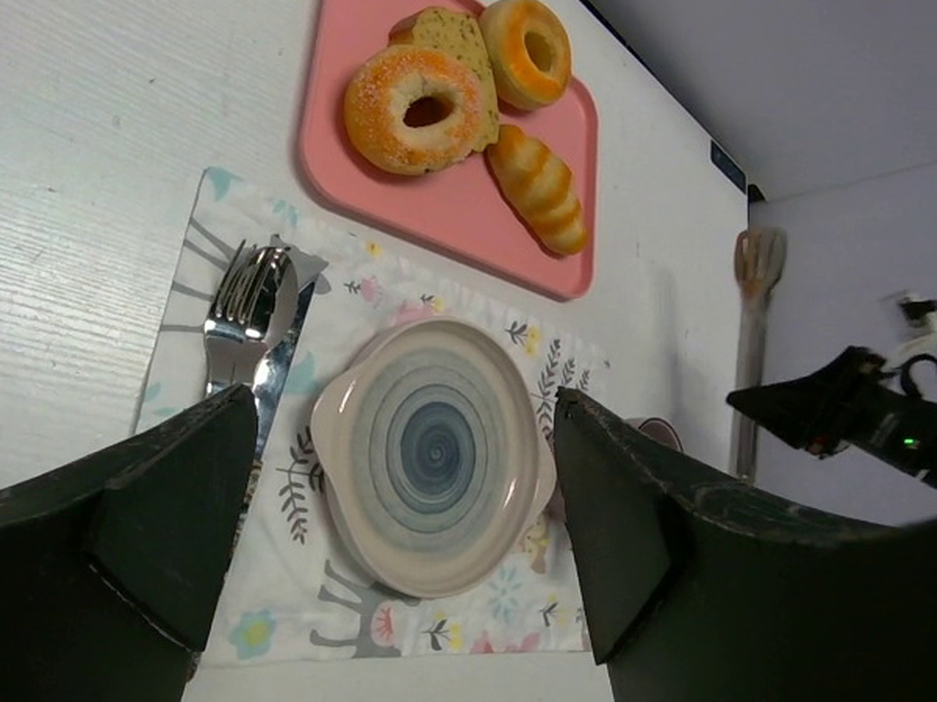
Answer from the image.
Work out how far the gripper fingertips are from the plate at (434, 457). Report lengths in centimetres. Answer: 28.5
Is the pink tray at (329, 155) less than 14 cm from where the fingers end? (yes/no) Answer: no
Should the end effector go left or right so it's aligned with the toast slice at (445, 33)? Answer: right
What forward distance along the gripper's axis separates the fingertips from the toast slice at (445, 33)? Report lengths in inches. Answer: 15.1
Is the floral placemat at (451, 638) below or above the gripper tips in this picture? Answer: below
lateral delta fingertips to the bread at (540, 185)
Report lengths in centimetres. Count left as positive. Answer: -9.7
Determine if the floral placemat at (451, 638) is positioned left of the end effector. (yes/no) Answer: no
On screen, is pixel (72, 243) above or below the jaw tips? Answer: above
